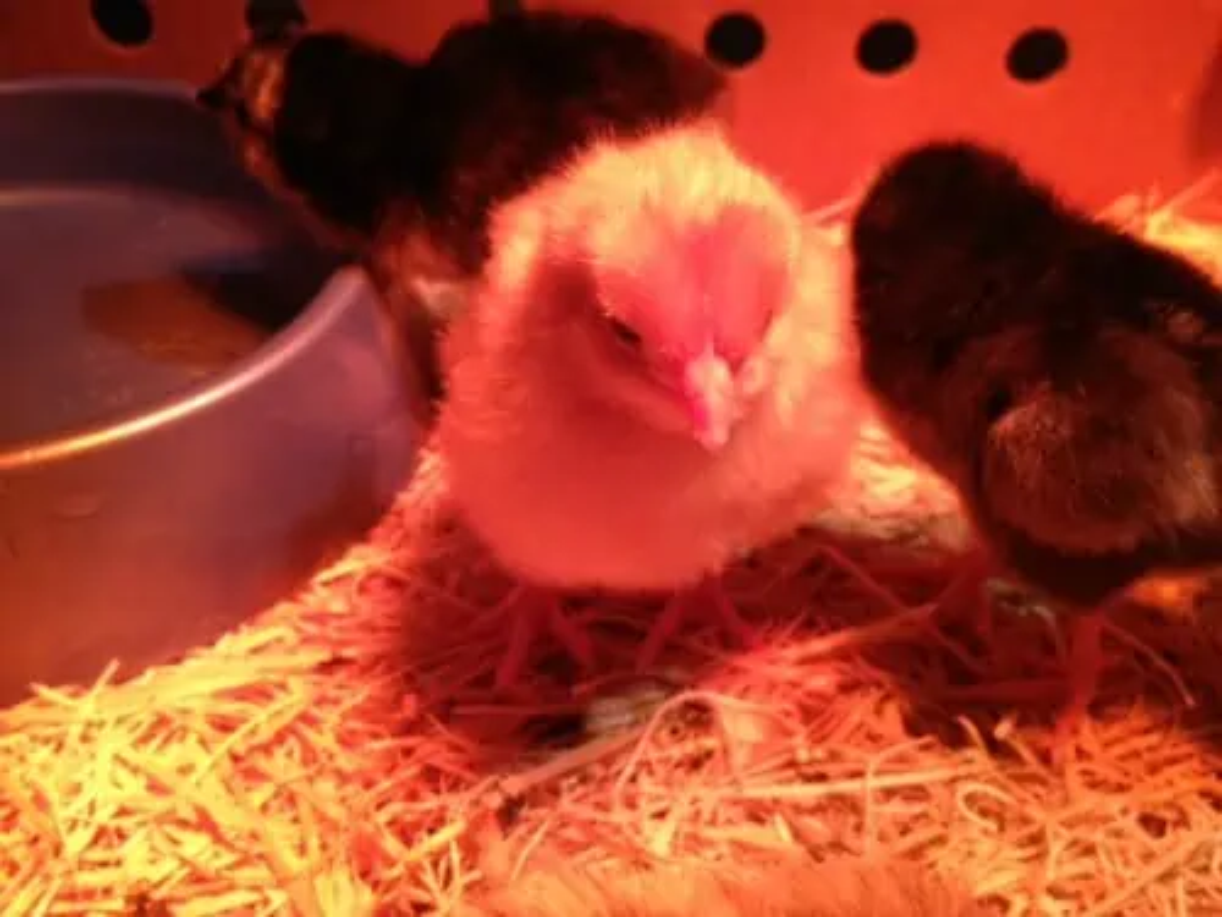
[request] Which has the lower depth value, the spot at (961, 424) or the black chick near (448, 128)? Return JSON.
[reply] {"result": "spot at (961, 424)"}
[request] Given 300 mm, is the spot at (497, 69) nearer the camera than that? Return JSON.
[reply] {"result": false}
[request] How far is the spot at (1211, 101) from me, looking through this camera? In mm, please. Return JSON.
[reply] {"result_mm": 506}
[request] Tell me how far into the scene the spot at (775, 693) sits, measured from the camera. In mm, please. Return JSON.
[reply] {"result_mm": 411}
[request] Kindly provide the distance between the spot at (961, 424) and the black chick near (448, 128). In mm, please. Return JSON.
[reply] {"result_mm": 132}
[request] The spot at (775, 693) is how far from the spot at (497, 69)? In mm, please. Return JSON.
[reply] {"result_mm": 133}
